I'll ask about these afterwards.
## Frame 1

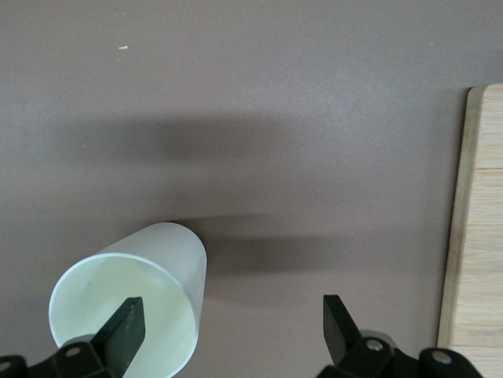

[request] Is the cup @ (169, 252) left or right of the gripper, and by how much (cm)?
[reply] 3.5 cm left
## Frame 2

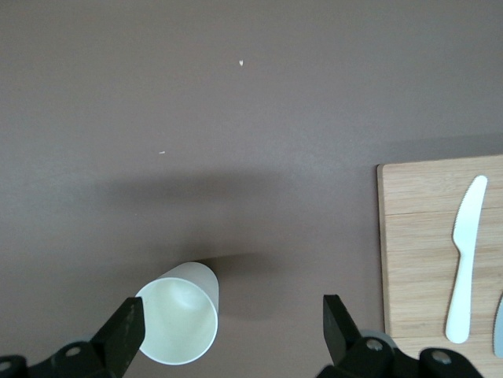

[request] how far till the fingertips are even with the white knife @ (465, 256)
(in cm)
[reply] 13.7 cm
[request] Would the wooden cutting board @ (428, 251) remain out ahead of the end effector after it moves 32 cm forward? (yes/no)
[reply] No
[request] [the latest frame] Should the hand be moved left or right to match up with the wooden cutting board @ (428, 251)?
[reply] Right
